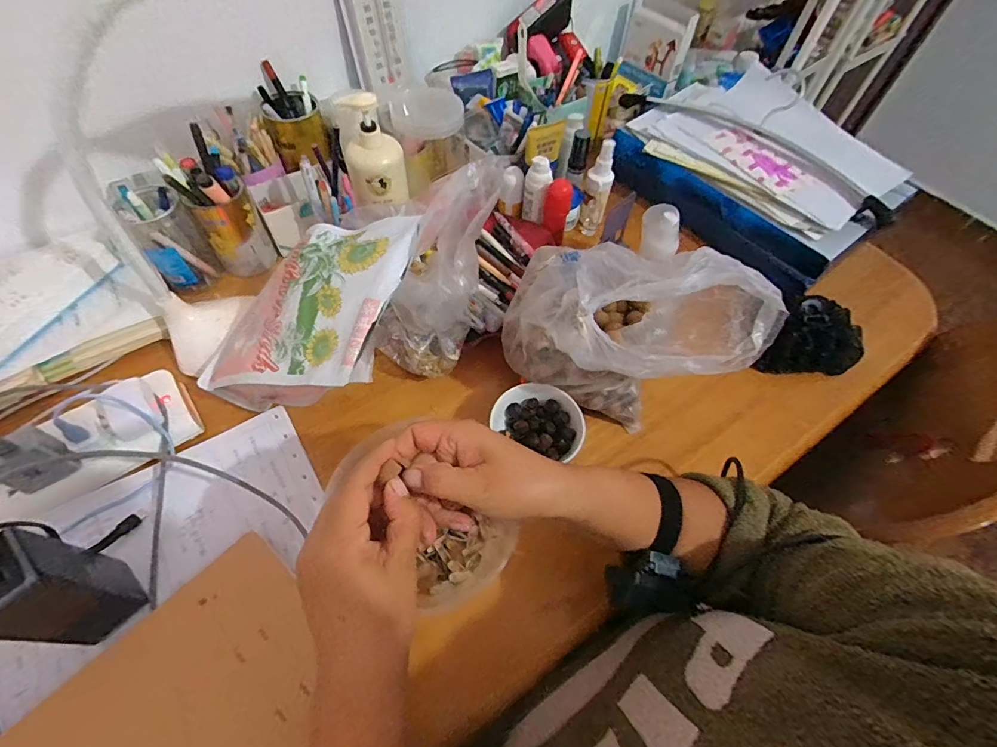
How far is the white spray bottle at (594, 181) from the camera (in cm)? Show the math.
Opposite edges: (609, 137), (584, 235)
Physical size ≈ 14.8 cm
Size in pixels = √((609 − 584)² + (235 − 137)²) = 101 px
Focal length ≈ 450 px
Distance = focal length × physical size / size in pixels = 450 × 14.8 / 101 = 65.9 cm
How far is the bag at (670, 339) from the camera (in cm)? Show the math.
Opposite edges: (501, 330), (781, 328)
Physical size ≈ 29.4 cm
Size in pixels = √((781 − 501)² + (330 − 328)²) = 280 px
Distance = focal length × physical size / size in pixels = 450 × 29.4 / 280 = 47.2 cm
